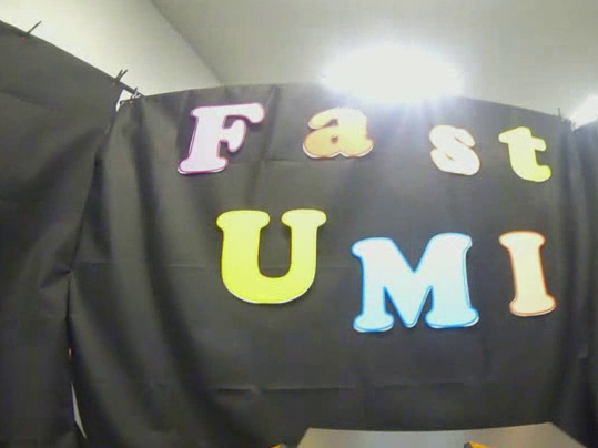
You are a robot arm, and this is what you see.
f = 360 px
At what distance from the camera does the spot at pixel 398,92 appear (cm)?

127 centimeters

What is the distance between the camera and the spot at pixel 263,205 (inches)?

44 inches

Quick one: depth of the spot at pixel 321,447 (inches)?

14 inches

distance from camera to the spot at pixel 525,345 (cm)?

82 centimeters

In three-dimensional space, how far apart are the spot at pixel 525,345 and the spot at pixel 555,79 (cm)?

255 centimeters

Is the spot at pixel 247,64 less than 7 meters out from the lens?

yes

